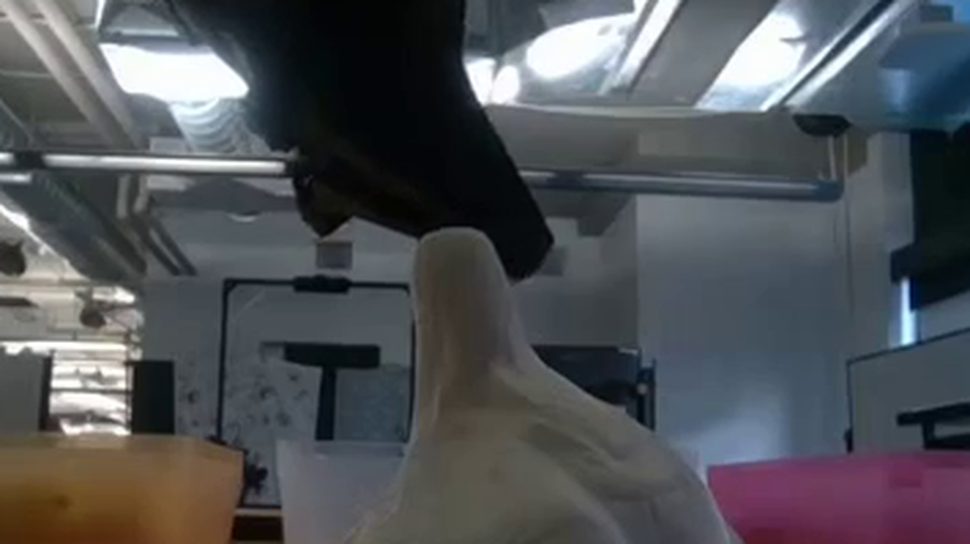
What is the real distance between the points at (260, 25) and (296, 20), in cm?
2.5
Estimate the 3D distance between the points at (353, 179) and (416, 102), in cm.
3.8
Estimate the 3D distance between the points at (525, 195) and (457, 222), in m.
0.021
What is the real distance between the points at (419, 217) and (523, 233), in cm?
3.8
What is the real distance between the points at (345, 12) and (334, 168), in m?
0.059
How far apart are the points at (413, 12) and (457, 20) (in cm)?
1.7
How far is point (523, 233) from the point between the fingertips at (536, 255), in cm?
1.3
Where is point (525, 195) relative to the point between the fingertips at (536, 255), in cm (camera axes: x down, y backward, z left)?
-1.5, 1.1, 0.5
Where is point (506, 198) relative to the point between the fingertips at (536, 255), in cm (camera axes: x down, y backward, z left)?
-1.4, 1.2, 1.0
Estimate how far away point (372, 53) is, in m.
0.235
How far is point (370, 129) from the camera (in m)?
0.247
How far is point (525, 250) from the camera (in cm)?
25.7
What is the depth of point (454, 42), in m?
0.248
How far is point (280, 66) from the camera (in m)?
0.269
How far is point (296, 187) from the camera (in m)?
0.329
